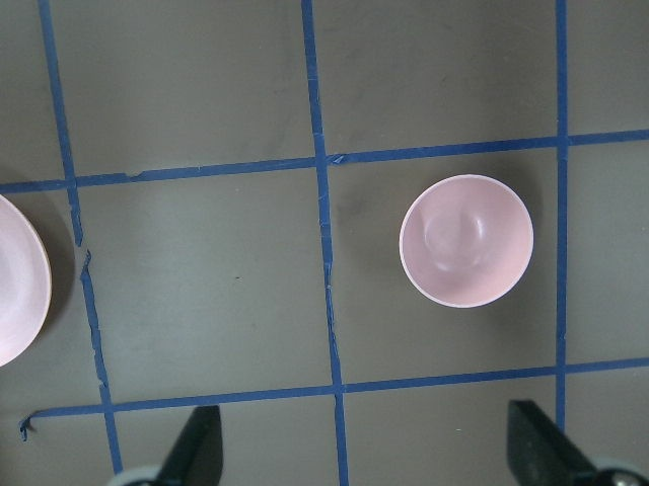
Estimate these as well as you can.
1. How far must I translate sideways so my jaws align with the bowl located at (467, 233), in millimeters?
125 millimeters to the right
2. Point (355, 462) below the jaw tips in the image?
yes
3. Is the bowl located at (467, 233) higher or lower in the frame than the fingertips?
higher
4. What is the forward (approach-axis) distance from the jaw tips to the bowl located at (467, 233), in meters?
about 0.312 meters
